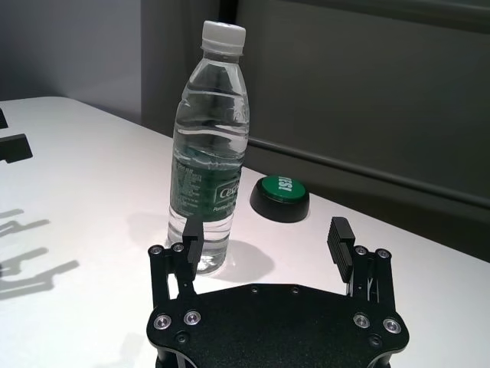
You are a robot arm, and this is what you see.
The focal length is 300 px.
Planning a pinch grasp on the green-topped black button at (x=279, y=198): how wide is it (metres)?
Probably around 0.080 m.

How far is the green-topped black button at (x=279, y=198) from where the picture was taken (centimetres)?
40.2 cm, roughly.

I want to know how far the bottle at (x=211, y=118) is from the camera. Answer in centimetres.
Looks like 22.6 cm.

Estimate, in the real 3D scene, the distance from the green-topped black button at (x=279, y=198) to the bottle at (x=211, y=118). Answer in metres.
About 0.201 m, straight-line.

